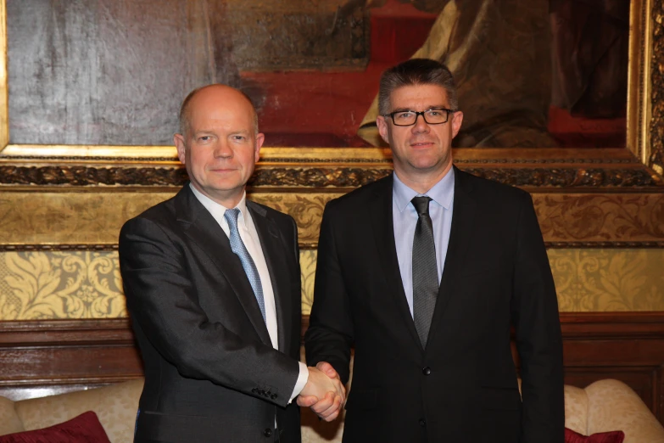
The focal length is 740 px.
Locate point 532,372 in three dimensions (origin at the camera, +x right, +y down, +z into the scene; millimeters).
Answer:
(675, 505, 2500)

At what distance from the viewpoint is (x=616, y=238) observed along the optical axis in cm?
397

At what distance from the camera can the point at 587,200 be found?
395 cm

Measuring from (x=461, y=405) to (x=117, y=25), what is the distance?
8.03ft

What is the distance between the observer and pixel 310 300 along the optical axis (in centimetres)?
396

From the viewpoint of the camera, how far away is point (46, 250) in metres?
3.65

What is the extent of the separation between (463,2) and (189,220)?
83.7 inches

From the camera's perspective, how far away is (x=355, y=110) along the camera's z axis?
3.84 m

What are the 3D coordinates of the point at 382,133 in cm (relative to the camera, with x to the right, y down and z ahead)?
(19, -33, 279)

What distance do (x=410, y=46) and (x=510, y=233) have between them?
5.20 ft

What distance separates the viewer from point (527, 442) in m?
2.47

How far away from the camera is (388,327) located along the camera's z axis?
8.34 ft

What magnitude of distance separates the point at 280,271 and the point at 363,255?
303mm

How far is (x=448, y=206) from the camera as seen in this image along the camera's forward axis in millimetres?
2689

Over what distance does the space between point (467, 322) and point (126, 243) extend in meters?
1.16

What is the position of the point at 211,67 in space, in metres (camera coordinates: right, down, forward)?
(-0.60, -0.77, 3.72)

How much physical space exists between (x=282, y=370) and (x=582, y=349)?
2233mm

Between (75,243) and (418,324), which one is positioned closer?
(418,324)

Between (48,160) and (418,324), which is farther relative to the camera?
(48,160)

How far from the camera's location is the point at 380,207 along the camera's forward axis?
2.73m

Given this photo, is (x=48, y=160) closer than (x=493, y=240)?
No
